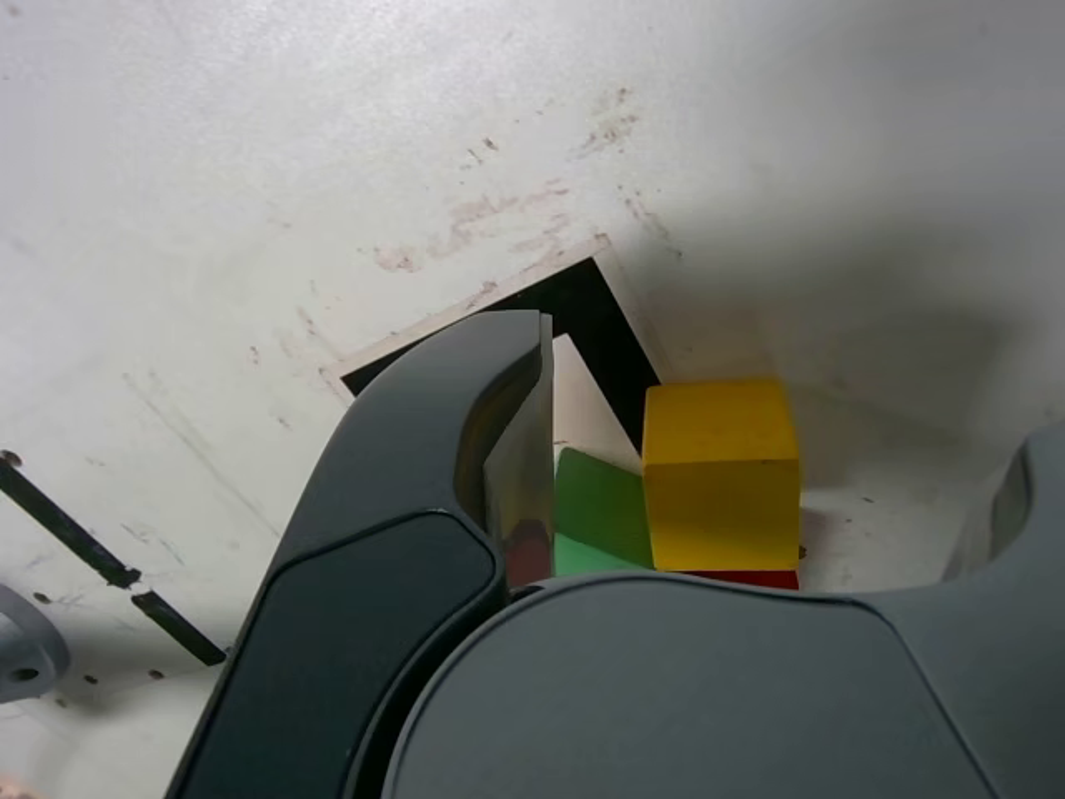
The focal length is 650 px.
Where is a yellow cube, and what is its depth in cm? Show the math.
Position in the image: (723, 478)
Opposite edges: (644, 475), (799, 475)
Size in pixels = 799 - 644 = 155 px
True size ≈ 3.8 cm
Depth = focal length · true size / size in pixels = 650 · 3.8 / 155 = 15.9 cm
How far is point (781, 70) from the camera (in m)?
0.150
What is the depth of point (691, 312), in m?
0.187
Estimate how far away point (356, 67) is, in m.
0.167
